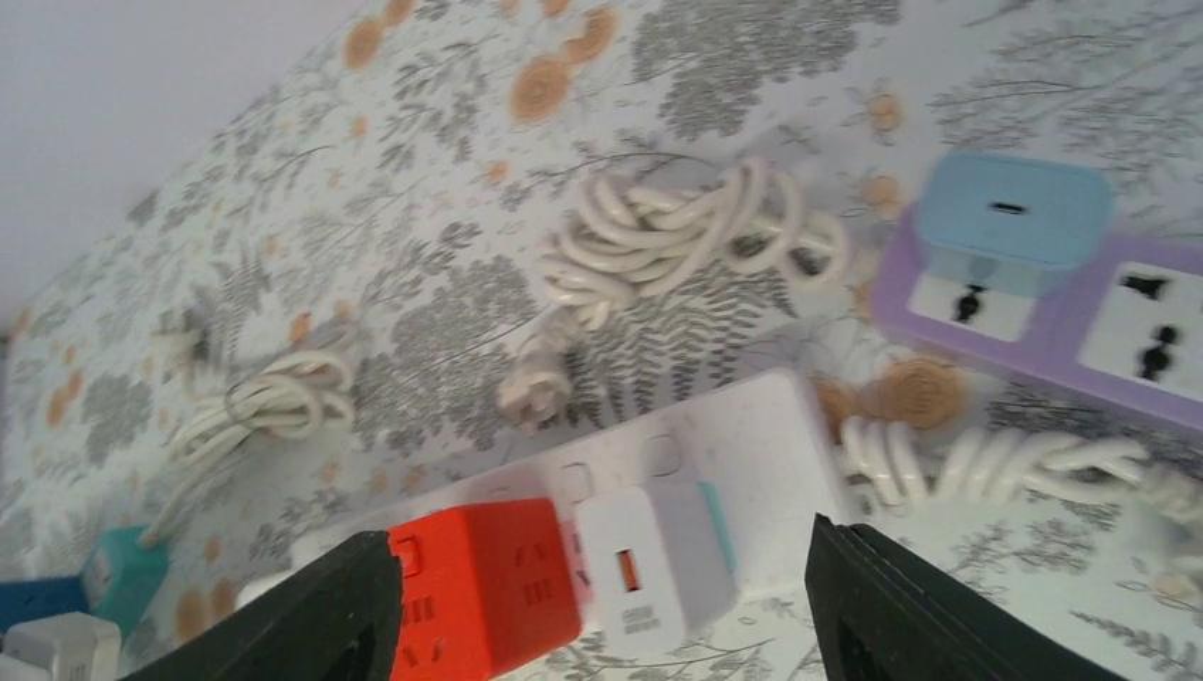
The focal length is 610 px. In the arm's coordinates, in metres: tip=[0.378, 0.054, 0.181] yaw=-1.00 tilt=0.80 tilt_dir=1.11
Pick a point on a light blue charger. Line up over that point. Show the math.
Light blue charger: at (1013, 213)
Going straight down, the gripper lands at: (808, 518)
Gap right in the image ≈ 0.068 m
Gap up in the image ≈ 0.081 m
Image right, in the arm's axes = (cos(yaw), sin(yaw)) = (cos(-1.00), sin(-1.00)) = (0.540, -0.841)
Image up, in the arm's axes = (-sin(yaw), cos(yaw)) = (0.841, 0.540)
Move = gap right · image right + gap up · image up = 0.068 · (0.540, -0.841) + 0.081 · (0.841, 0.540) = (0.105, -0.013) m
New position = tip + move = (0.378, 0.054) + (0.105, -0.013) = (0.483, 0.041) m
Distance to move = √(0.105² + (-0.013)²) = 0.106 m
Lined up before the move (within 0.02 m)? 0.106 ≥ 0.02, so no
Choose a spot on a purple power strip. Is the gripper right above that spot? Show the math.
Purple power strip: at (1037, 348)
Going straight down, the gripper lands at: (808, 518)
Gap right in the image ≈ 0.073 m
Gap up in the image ≈ 0.053 m
Image right, in the arm's axes = (cos(yaw), sin(yaw)) = (cos(-1.00), sin(-1.00)) = (0.540, -0.841)
Image up, in the arm's axes = (-sin(yaw), cos(yaw)) = (0.841, 0.540)
Move = gap right · image right + gap up · image up = 0.073 · (0.540, -0.841) + 0.053 · (0.841, 0.540) = (0.084, -0.033) m
New position = tip + move = (0.378, 0.054) + (0.084, -0.033) = (0.462, 0.021) m
Distance to move = √(0.084² + (-0.033)²) = 0.090 m
Lined up (within 0.02 m)? 0.090 ≥ 0.02, so no
